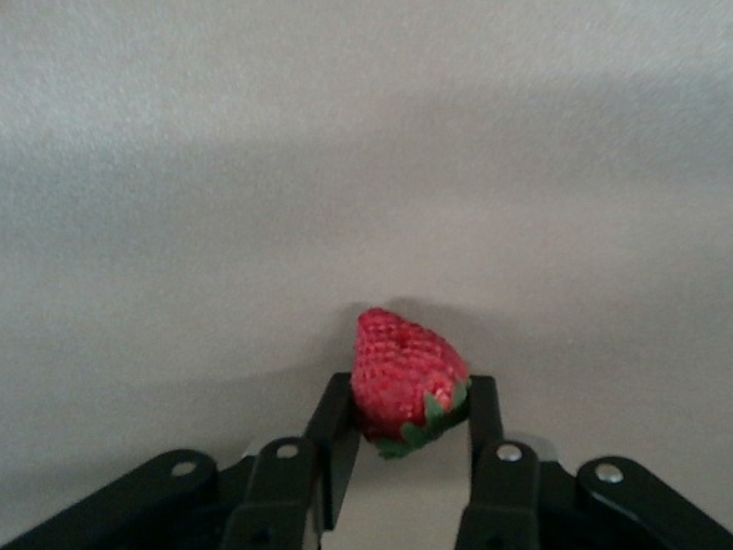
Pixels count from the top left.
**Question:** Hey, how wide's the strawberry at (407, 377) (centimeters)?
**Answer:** Around 3.0 cm across.

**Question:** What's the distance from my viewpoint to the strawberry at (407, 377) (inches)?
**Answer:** Roughly 5.6 in.

